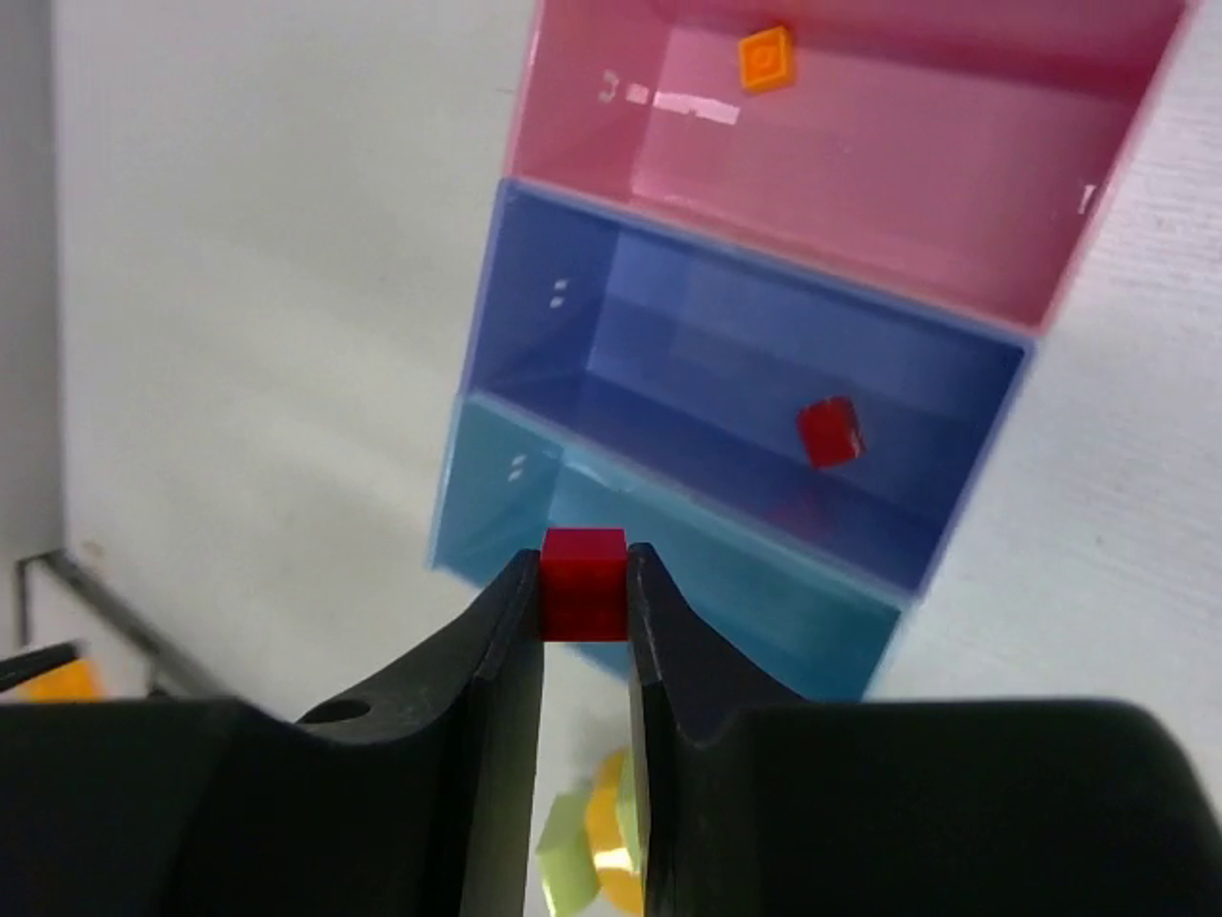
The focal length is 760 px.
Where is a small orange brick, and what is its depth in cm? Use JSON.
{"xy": [766, 58], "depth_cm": 25.4}
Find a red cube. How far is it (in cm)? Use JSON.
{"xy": [585, 581], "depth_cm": 12.6}
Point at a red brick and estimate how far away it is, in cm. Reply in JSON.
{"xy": [825, 432], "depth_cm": 26.1}
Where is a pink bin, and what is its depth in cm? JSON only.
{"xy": [860, 172], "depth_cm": 25.2}
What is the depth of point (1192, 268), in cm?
21.4
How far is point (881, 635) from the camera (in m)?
0.278
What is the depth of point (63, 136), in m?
0.519
